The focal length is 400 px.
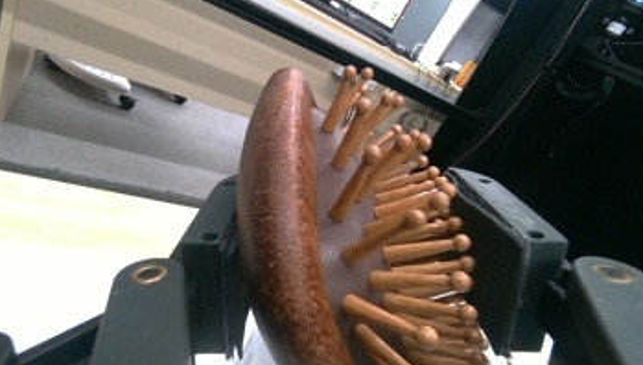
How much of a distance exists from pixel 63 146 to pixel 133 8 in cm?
52.1

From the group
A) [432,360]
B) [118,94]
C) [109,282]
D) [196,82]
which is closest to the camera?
[432,360]

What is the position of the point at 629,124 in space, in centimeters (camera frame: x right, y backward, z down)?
(89.8, -118.4, -17.0)

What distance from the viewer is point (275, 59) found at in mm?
1296

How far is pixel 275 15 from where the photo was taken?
2.980 ft

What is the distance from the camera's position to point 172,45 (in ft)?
3.821

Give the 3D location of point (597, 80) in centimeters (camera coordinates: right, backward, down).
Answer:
(85.3, -124.8, -31.6)

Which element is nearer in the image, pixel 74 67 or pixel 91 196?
pixel 91 196

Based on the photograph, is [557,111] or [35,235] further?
[557,111]

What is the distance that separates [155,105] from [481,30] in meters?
4.365

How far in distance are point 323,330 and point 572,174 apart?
4.888 feet

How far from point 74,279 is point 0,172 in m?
0.125

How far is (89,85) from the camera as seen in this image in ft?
5.422

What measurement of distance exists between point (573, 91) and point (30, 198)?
4.818 ft

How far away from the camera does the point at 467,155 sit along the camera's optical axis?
133.7 centimetres

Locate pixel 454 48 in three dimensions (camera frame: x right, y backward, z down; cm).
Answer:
(166.2, -504.8, -168.1)

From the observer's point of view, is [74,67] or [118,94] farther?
[118,94]

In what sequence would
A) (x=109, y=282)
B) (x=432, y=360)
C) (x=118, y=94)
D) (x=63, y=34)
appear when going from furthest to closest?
(x=118, y=94) > (x=63, y=34) > (x=109, y=282) > (x=432, y=360)

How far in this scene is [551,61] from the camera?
1.227m

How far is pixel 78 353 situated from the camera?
0.059 meters

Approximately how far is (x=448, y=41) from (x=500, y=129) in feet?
13.879

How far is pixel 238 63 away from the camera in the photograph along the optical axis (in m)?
1.265

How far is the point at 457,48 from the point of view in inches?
197.82
